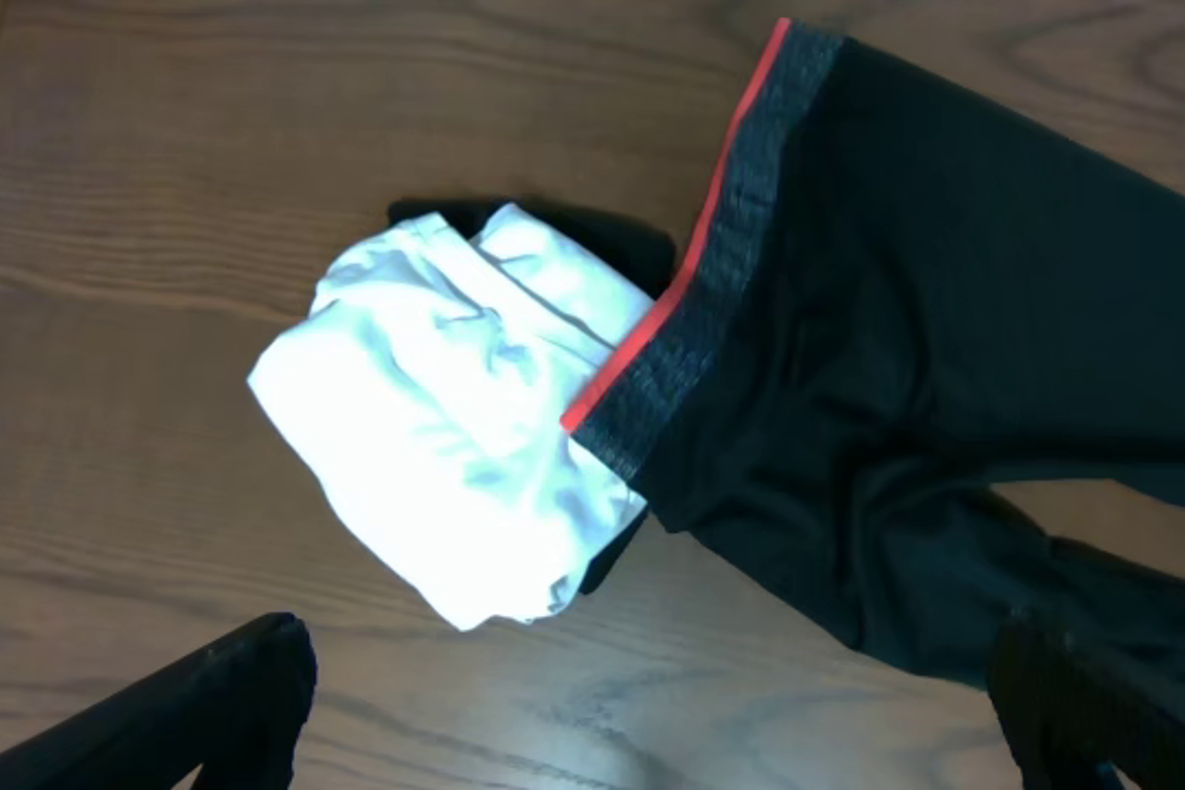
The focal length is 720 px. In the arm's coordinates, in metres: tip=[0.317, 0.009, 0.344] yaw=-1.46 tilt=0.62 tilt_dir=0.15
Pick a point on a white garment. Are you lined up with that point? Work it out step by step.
White garment: at (415, 387)
Spot straight below the gripper: (665, 545)
Gap right in the picture: about -0.133 m
Gap up in the picture: about 0.084 m
Picture right, in the arm's axes = (cos(yaw), sin(yaw)) = (cos(-1.46), sin(-1.46)) = (0.111, -0.994)
Picture up, in the arm's axes = (-sin(yaw), cos(yaw)) = (0.994, 0.111)
Move = gap right * picture right + gap up * picture up = -0.133 * (0.111, -0.994) + 0.084 * (0.994, 0.111) = (0.069, 0.142) m
Goal = tip + move = (0.317, 0.009) + (0.069, 0.142) = (0.386, 0.151) m
Length of the move = sqrt(0.069^2 + 0.142^2) = 0.158 m
Lined up (within 0.02 m)? 0.158 >= 0.02, so no
